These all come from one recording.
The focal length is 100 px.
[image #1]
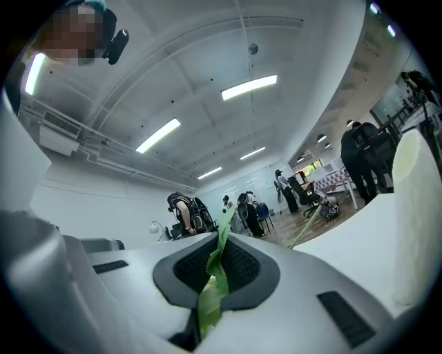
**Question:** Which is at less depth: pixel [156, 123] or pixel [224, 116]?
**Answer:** pixel [156, 123]

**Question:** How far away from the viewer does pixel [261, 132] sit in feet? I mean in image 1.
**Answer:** 14.9 ft

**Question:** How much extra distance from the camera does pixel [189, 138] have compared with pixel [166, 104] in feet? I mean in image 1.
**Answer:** 4.6 ft

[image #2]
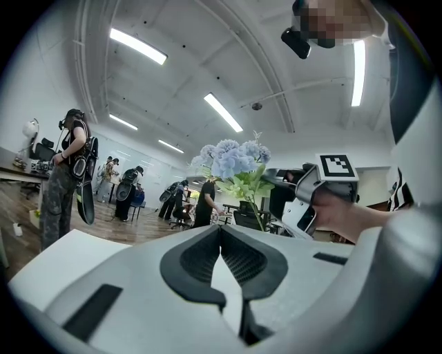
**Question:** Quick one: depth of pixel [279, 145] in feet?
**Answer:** 9.9 ft

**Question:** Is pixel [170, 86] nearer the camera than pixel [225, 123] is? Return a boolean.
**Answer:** true

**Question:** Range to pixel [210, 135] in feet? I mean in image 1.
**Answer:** 12.4 ft

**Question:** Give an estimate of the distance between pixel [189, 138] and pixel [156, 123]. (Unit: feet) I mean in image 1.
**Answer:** 4.0 ft

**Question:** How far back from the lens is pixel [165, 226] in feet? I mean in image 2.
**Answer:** 9.1 ft

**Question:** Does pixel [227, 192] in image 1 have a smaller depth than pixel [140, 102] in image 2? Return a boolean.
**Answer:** false

